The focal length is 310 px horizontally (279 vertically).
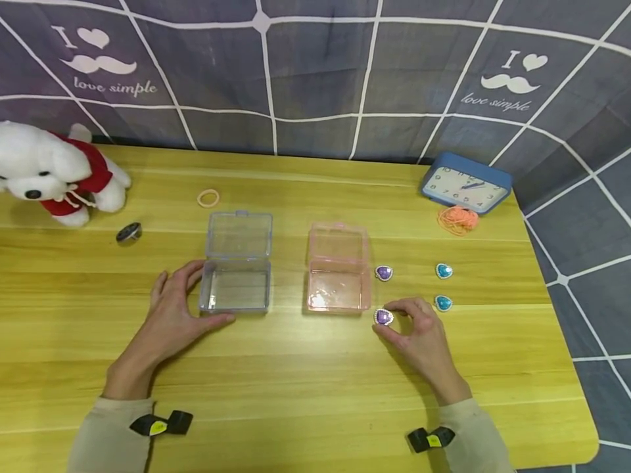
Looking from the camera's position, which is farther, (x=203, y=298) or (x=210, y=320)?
(x=203, y=298)

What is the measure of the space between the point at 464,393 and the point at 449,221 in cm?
33.3

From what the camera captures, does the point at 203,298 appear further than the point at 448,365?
Yes

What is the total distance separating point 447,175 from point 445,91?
15.8 centimetres

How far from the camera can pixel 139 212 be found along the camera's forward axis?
1.820ft

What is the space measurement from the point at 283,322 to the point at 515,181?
581mm

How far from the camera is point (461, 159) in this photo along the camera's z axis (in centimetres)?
55.9

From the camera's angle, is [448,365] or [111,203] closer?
[448,365]

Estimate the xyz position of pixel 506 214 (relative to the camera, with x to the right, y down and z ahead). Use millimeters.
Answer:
(402, -51, 641)

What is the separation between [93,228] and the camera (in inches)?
20.81

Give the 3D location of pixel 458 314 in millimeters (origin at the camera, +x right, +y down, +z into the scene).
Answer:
(244, 146, 524)

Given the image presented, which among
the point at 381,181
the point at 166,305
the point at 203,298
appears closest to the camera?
the point at 166,305

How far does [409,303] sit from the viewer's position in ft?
1.621

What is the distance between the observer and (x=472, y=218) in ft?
1.953

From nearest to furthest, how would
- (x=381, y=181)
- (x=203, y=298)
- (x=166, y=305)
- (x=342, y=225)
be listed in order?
(x=166, y=305)
(x=203, y=298)
(x=342, y=225)
(x=381, y=181)

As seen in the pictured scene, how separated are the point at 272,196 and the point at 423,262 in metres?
0.311

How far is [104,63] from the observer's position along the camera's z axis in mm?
455

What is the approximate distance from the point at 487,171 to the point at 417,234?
6.95 inches

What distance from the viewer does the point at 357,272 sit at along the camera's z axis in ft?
1.783

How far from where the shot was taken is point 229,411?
43.4 cm

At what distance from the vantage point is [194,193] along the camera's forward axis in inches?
22.86

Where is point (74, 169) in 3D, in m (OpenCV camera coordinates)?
(-0.315, -0.098, 0.428)

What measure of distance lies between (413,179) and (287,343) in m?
0.436
